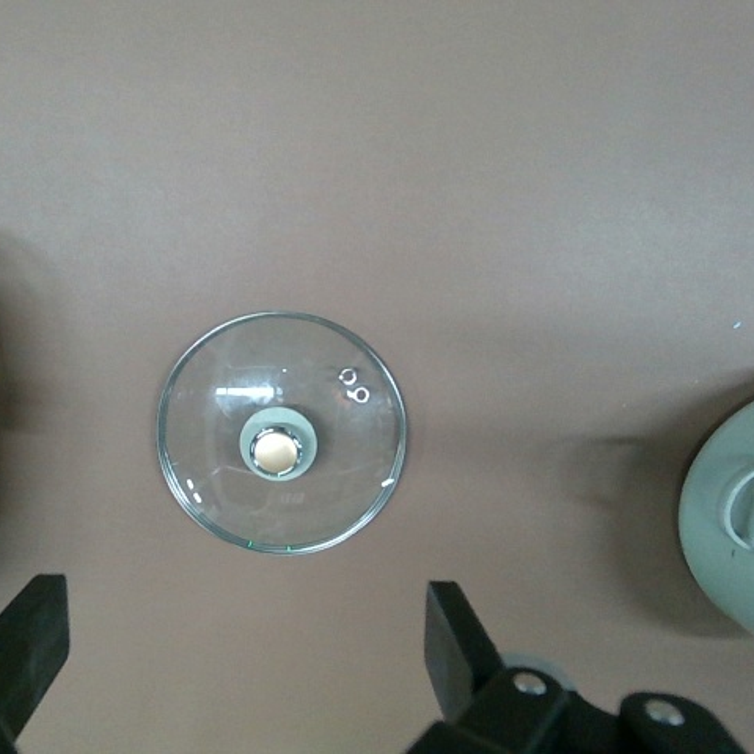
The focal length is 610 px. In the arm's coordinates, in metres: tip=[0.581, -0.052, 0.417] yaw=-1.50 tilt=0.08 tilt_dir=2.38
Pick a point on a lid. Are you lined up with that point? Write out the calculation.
Lid: pixel (283, 420)
Spot straight below the gripper: (301, 386)
Error right in the image ≈ -0.015 m
Error up in the image ≈ -0.025 m
Image right, in the arm's axes = (cos(yaw), sin(yaw)) = (cos(-1.50), sin(-1.50)) = (0.071, -0.997)
Image up, in the arm's axes = (-sin(yaw), cos(yaw)) = (0.997, 0.071)
Move = error right × image right + error up × image up = -0.015 × (0.071, -0.997) + (-0.025) × (0.997, 0.071) = (-0.026, 0.013) m
Target = tip + move = (0.581, -0.052) + (-0.026, 0.013) = (0.555, -0.039) m
Distance to move = √((-0.026)² + 0.013²) = 0.029 m
Lined up (within 0.02 m)? 0.029 ≥ 0.02, so no
